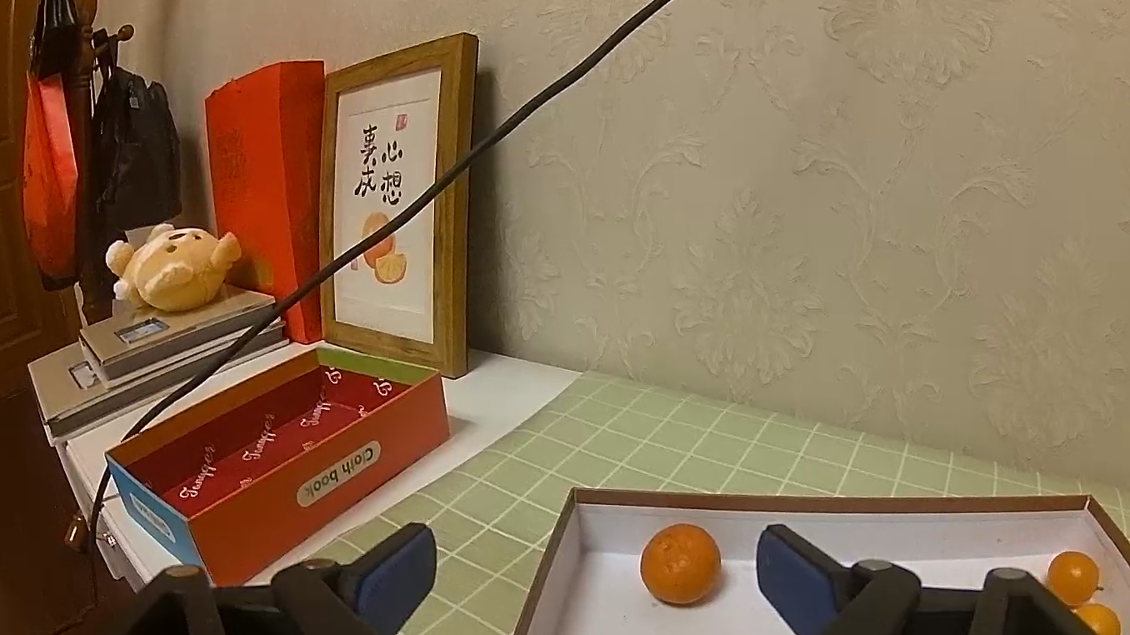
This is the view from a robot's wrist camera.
**Question:** Sliding a ruler held flat across the picture from its top edge downward, which of the plush toy or the round orange at (679,565) does the ruler reach first?
**Answer:** the plush toy

**Question:** Suppose the plush toy and the round orange at (679,565) swapped spots. In the image, which side of the round orange at (679,565) would the plush toy then be on: left or right?
**Answer:** right

**Question:** If a flash went off at the camera, which object would its light reach first, the plush toy or the round orange at (679,565)?
**Answer:** the round orange

**Question:** A rangefinder aimed at the round orange at (679,565) accidentally measured the plush toy instead. Is the resulting reading for the round orange at (679,565) too low or too high?
**Answer:** too high

**Question:** Once the image is turned upside down by a half-turn rotation, is the round orange at (679,565) on the left or right of the plush toy?
**Answer:** left

